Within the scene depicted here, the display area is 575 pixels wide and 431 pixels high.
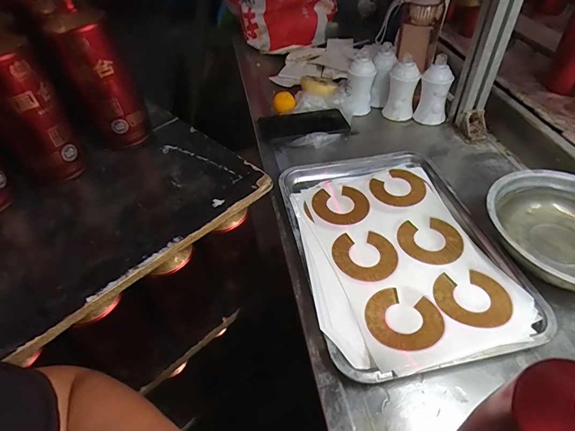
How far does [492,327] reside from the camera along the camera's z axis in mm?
405

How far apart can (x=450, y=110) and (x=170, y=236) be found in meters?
0.577

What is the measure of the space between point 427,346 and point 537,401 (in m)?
0.180

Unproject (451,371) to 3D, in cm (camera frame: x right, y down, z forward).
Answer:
(16.6, 15.8, 37.5)

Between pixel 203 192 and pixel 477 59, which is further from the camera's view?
pixel 477 59

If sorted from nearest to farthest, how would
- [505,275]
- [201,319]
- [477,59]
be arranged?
1. [505,275]
2. [201,319]
3. [477,59]

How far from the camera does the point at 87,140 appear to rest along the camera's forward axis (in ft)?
1.752

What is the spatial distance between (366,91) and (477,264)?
413mm

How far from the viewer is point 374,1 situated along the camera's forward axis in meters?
1.174

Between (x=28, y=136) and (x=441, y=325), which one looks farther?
(x=28, y=136)

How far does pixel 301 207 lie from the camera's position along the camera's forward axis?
545mm

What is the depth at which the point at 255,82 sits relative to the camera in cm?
91.0

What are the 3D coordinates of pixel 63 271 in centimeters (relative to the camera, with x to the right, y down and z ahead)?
(-24.7, 6.2, 40.8)

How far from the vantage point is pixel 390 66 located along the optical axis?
28.87 inches

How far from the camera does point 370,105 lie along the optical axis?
75.6 cm

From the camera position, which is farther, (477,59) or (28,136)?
(477,59)

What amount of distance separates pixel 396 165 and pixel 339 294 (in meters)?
0.275

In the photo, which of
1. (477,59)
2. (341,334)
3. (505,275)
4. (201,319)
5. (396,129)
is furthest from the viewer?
(396,129)

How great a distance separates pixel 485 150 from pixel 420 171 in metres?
0.153

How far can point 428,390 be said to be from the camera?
37.2 centimetres

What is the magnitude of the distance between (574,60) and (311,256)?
2.166 feet

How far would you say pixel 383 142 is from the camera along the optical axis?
0.751 m

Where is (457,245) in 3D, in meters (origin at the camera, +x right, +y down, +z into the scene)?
(0.226, 0.040, 0.493)
